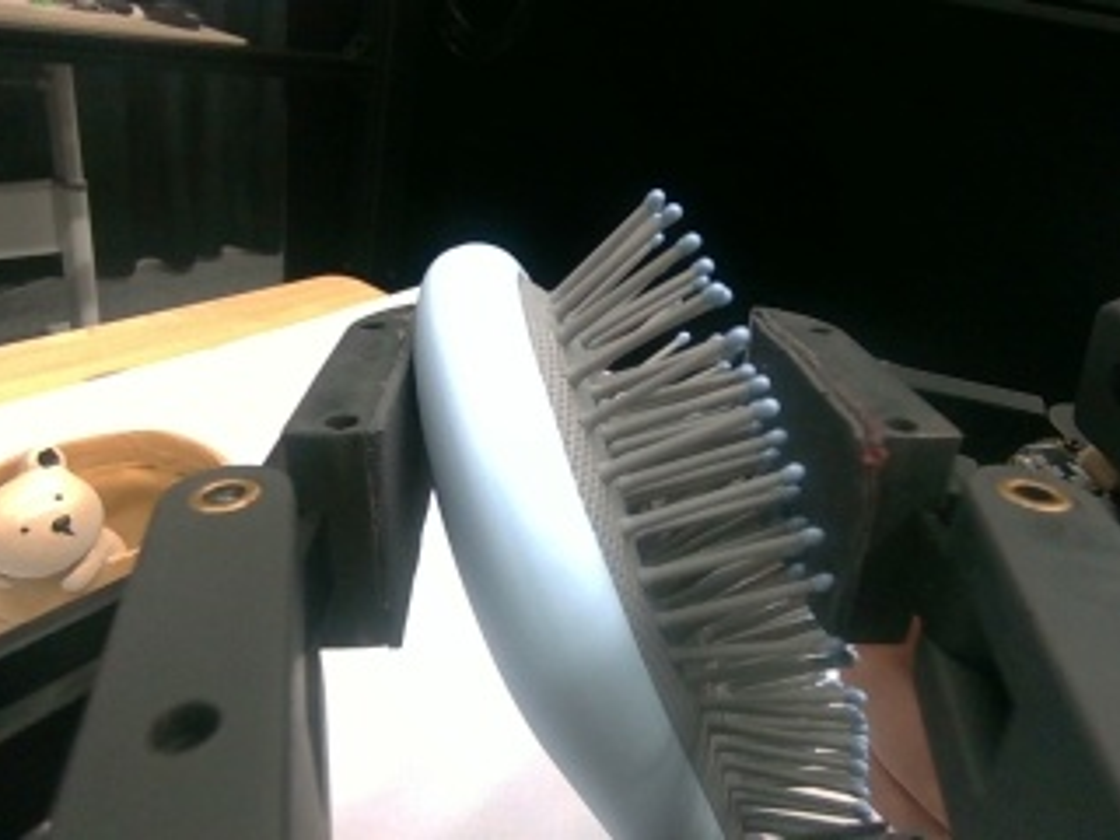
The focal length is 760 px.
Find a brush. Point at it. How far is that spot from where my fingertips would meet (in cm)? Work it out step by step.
Where the fingertips would meet: pixel (584, 388), depth ≈ 10.8 cm
Brush: pixel (617, 484), depth ≈ 9.5 cm
Ahead = object depth - fingertip depth = 9.5 - 10.8 = -1.3 cm
Right of the fingertips ≈ 0.4 cm
Down from the fingertips ≈ 1.3 cm
Straight-line distance = √(ahead² + right² + down²) = √((-1.3)² + 0.4² + 1.3²) = 1.9 cm
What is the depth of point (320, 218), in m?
1.487
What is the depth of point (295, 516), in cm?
7.5
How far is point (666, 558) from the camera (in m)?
0.093
